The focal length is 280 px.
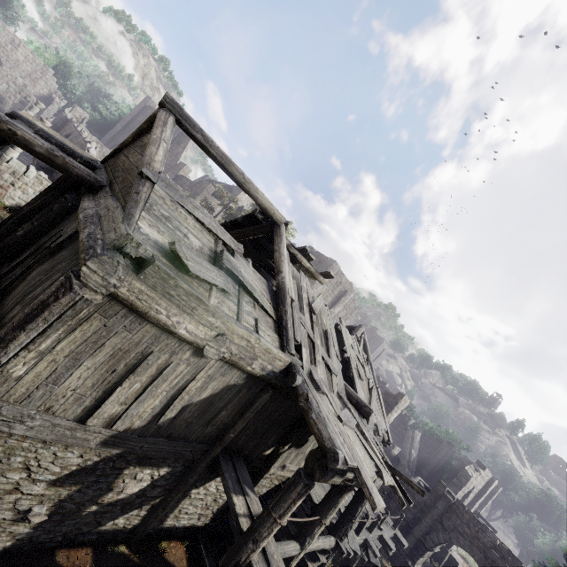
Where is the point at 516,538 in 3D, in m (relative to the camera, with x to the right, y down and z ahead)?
(34.92, 38.10, 42.41)

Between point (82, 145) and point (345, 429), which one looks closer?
point (345, 429)

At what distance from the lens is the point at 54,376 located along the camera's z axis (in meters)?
4.31

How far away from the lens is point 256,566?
17.9 feet

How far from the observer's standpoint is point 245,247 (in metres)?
13.4

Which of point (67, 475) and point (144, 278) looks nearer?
point (144, 278)

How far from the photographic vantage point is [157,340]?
502 centimetres

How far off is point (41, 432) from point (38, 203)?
714cm

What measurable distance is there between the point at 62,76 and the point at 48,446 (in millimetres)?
48001

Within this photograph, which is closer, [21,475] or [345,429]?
[21,475]

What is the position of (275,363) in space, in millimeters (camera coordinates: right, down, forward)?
(-186, 1982, 7008)

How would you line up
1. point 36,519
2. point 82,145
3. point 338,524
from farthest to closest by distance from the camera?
point 82,145, point 338,524, point 36,519

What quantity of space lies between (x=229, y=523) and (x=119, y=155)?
1176cm

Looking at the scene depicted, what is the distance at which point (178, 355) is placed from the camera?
5406mm

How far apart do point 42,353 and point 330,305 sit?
33.4m

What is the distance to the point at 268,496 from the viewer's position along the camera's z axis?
939cm

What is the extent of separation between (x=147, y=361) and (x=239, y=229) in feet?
26.8

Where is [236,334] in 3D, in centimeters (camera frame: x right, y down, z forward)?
(-100, 107, 598)

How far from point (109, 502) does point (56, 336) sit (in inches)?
172

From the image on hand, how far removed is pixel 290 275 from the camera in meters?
9.31

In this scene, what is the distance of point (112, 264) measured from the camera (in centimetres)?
406

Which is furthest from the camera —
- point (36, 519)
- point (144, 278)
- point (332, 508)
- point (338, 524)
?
point (338, 524)

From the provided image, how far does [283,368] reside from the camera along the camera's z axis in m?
7.24
